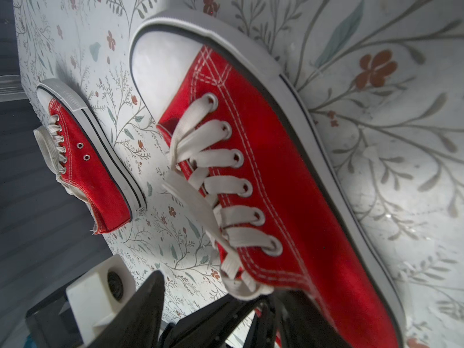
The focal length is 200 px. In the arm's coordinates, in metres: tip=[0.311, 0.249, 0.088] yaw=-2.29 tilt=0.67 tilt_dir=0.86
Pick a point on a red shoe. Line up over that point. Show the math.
Red shoe: at (83, 162)
Where the gripper would land: (286, 203)
Gap right in the image ≈ -0.272 m
Gap up in the image ≈ -0.028 m (measured in the arm's xy plane; from this camera angle, the point appears above the landing spot)
Image right, in the arm's axes = (cos(yaw), sin(yaw)) = (cos(-2.29), sin(-2.29)) = (-0.659, -0.752)
Image up, in the arm's axes = (-sin(yaw), cos(yaw)) = (0.752, -0.659)
Move = gap right × image right + gap up × image up = -0.272 × (-0.659, -0.752) + (-0.028) × (0.752, -0.659) = (0.158, 0.223) m
Target = tip + move = (0.311, 0.249) + (0.158, 0.223) = (0.469, 0.472) m
Length of the move = √(0.158² + 0.223²) = 0.273 m
Lined up to begin with (within 0.02 m)? 0.273 ≥ 0.02, so no
